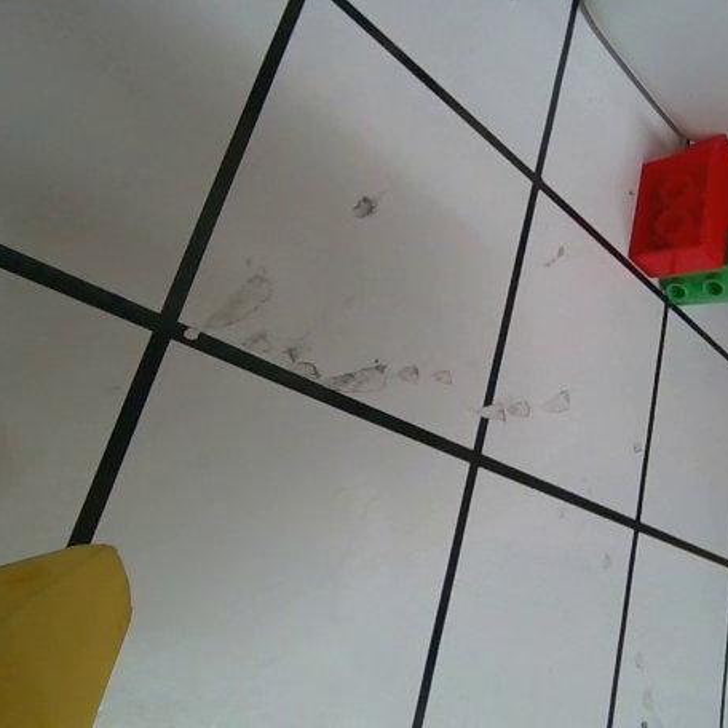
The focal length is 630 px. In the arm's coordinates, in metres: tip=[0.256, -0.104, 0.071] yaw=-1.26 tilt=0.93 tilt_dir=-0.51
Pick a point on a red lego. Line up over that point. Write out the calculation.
Red lego: pixel (692, 192)
Going straight down, the gripper lands at: (236, 529)
Offset right in the picture ~ 0.179 m
Offset up in the picture ~ 0.115 m
Picture right, in the arm's axes = (cos(yaw), sin(yaw)) = (cos(-1.26), sin(-1.26)) = (0.306, -0.952)
Picture up, in the arm's axes = (-sin(yaw), cos(yaw)) = (0.952, 0.306)
Move = offset right * picture right + offset up * picture up = 0.179 * (0.306, -0.952) + 0.115 * (0.952, 0.306) = (0.164, -0.135) m
Goal = tip + move = (0.256, -0.104) + (0.164, -0.135) = (0.420, -0.239) m
Distance to move = sqrt(0.164**2 + (-0.135)**2) = 0.212 m
Lined up to begin with (within 0.02 m)? 0.212 >= 0.02, so no
